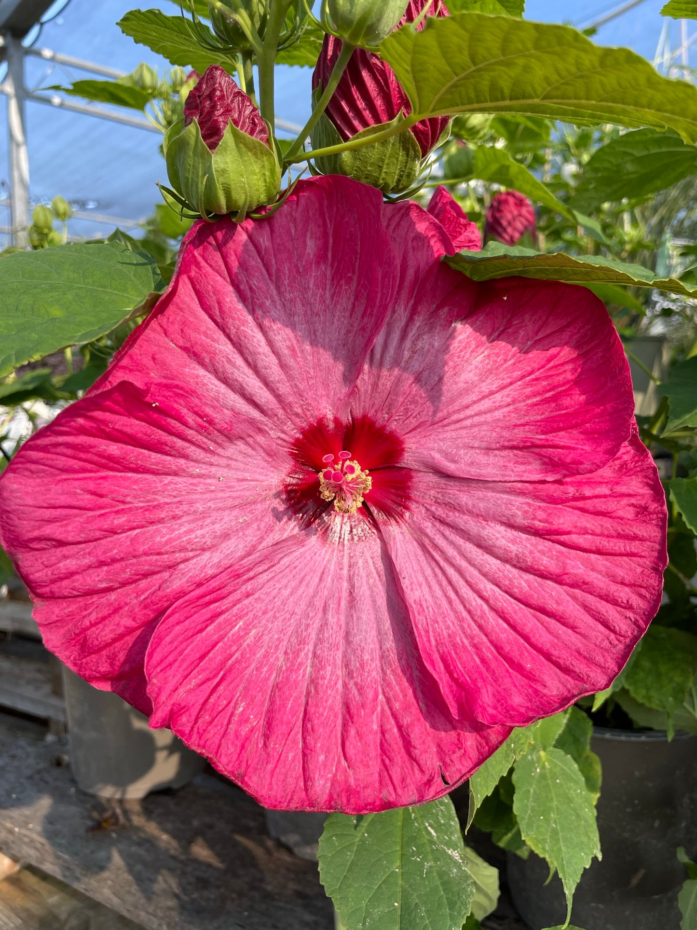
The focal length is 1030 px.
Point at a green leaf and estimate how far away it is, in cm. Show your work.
Location: (556, 815)
Edges: (537, 750), (569, 915)
Size in pixels = sqrt((569 - 537)**2 + (915 - 750)**2) = 168 px
Real size ~ 8.1 cm
Depth = focal length * real size / size in pixels = 1030 * 8.1 / 168 = 49.7 cm
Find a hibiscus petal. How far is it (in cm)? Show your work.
Location: (310, 680)
Edges: (179, 602), (467, 775)
Size in pixels = sqrt((467 - 179)**2 + (775 - 602)**2) = 336 px
Real size ~ 11.7 cm
Depth = focal length * real size / size in pixels = 1030 * 11.7 / 336 = 35.9 cm
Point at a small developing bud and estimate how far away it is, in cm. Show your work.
Location: (221, 149)
Edges: (206, 71), (232, 212)
Size in pixels = sqrt((232 - 206)**2 + (212 - 71)**2) = 143 px
Real size ~ 4.7 cm
Depth = focal length * real size / size in pixels = 1030 * 4.7 / 143 = 33.9 cm
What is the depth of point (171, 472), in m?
0.35
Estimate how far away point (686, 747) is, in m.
0.58
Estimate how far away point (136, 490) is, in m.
0.34
